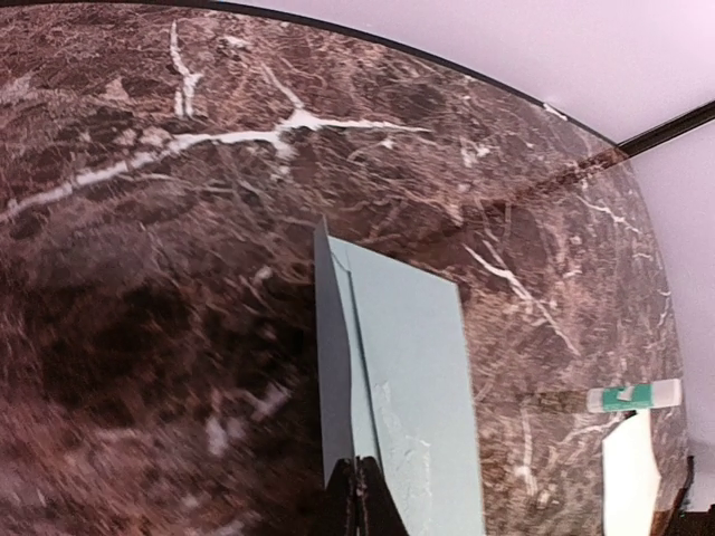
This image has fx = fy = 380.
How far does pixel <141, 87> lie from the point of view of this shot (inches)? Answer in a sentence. Pixel <141, 87> appears at a camera distance of 6.2 inches.
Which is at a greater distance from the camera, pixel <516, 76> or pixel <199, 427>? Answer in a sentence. Measured from the camera, the farther of pixel <516, 76> and pixel <199, 427> is pixel <516, 76>.
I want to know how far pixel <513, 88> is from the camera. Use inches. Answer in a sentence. From where the picture was taken, pixel <513, 88> is about 15.1 inches away.
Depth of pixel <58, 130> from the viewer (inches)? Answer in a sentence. The photo places pixel <58, 130> at a depth of 5.2 inches.
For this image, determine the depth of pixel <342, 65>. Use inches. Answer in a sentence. Along the camera's viewing axis, pixel <342, 65> is 9.2 inches out.
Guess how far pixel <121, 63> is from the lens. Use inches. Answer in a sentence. From where the picture was taken, pixel <121, 63> is about 6.1 inches away.
